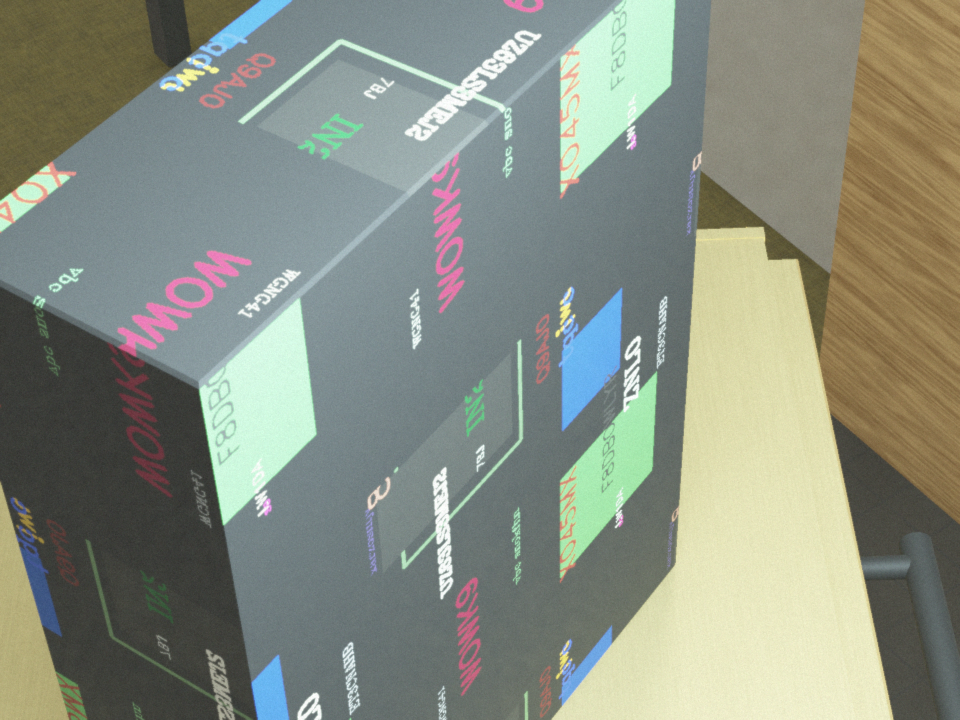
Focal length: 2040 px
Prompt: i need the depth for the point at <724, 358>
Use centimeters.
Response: 65.3

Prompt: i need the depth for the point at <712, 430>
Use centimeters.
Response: 63.0

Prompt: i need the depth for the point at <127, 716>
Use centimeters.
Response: 44.6

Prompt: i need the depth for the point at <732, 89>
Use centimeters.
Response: 262.1

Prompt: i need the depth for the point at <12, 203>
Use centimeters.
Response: 37.5

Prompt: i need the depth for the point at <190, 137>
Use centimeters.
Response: 38.7

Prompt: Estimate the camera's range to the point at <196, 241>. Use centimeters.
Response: 36.6

